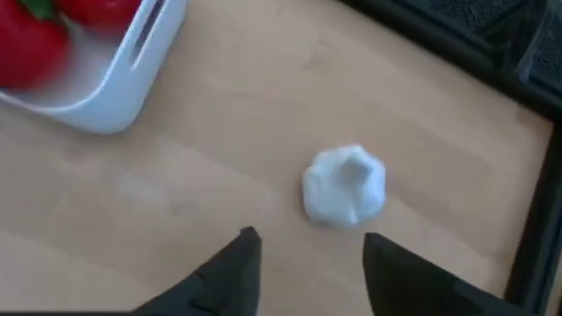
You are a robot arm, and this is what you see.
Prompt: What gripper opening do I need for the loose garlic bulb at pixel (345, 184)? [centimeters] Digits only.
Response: 5.5

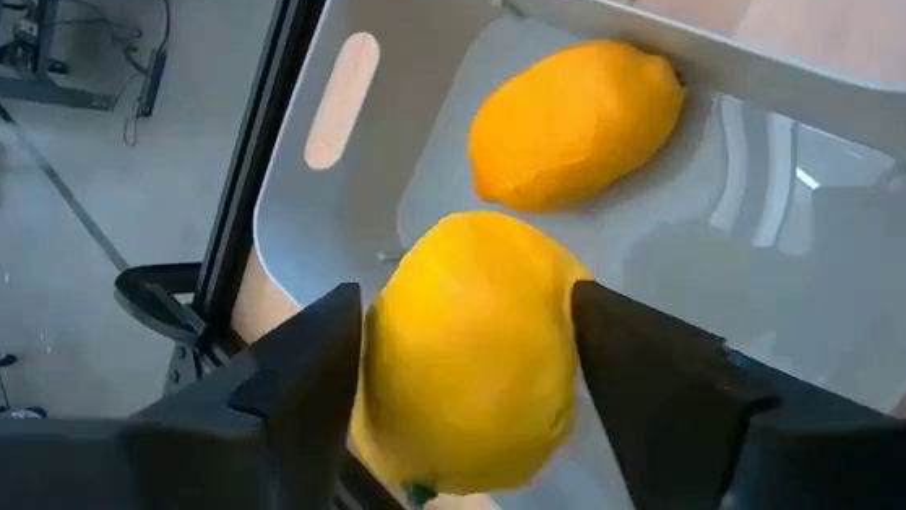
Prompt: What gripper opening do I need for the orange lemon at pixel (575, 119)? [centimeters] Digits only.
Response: 4.9

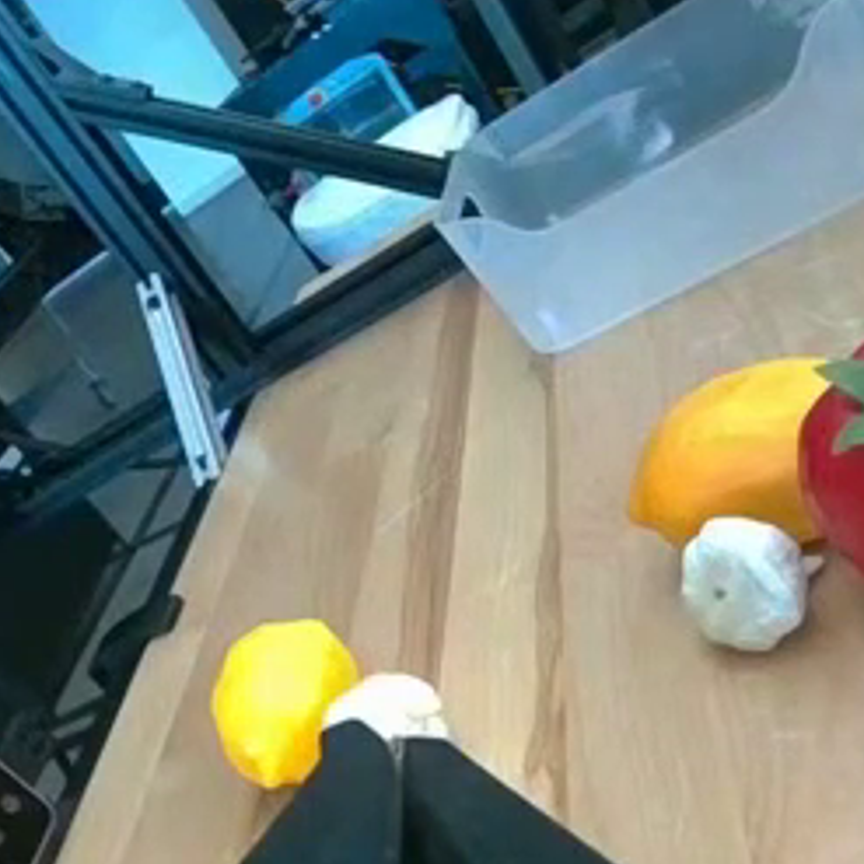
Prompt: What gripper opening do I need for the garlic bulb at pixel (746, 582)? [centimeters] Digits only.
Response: 3.3

